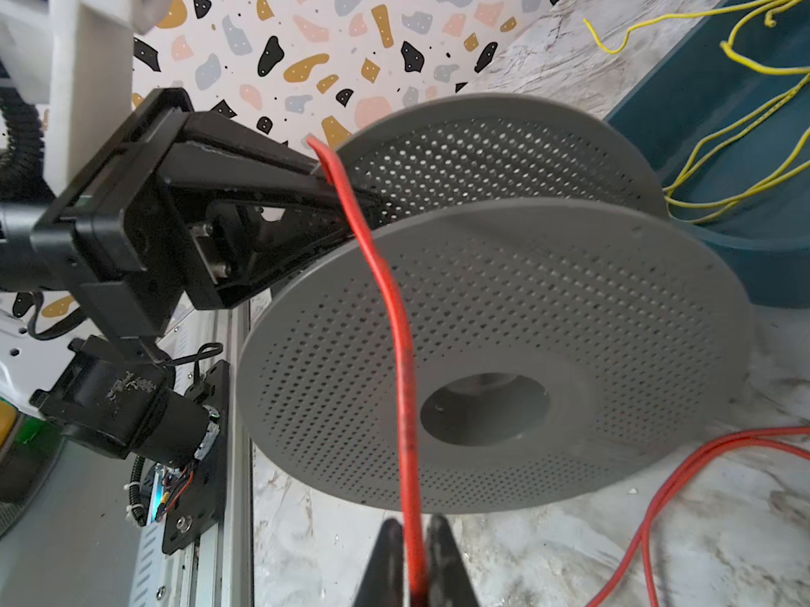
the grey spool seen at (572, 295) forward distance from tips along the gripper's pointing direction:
53 mm
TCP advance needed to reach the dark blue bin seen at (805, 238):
110 mm
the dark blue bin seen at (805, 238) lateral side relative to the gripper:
right
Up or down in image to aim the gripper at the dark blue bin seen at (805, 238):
up
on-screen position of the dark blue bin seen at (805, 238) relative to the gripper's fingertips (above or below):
above
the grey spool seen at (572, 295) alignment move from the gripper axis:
right 49 mm, up 27 mm
